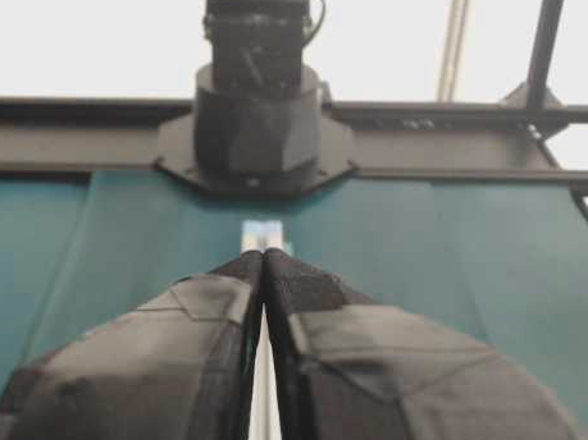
depth excess of the point at (x=423, y=202) over the point at (x=3, y=353): 21.3cm.
Euclidean distance the point at (x=3, y=353) to the point at (x=402, y=288): 30.1cm.
the point at (x=550, y=248) distance from viewpoint: 71.2cm.
viewer distance to the point at (x=510, y=113): 98.5cm.
the point at (x=438, y=284) depth estimate: 64.8cm.
